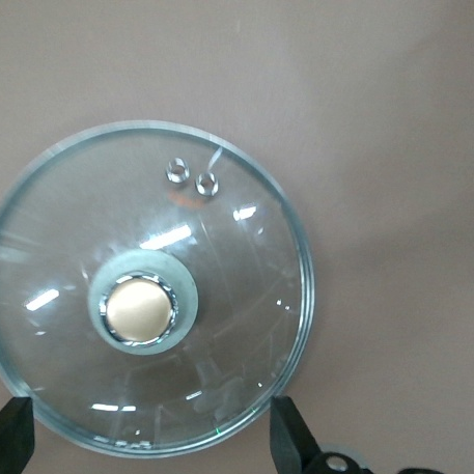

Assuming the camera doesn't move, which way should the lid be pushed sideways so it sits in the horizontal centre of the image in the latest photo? right
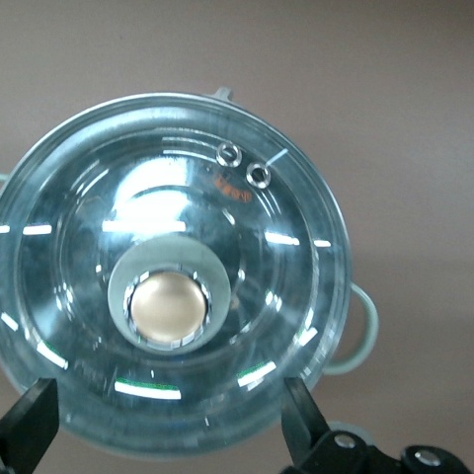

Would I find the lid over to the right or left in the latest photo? left
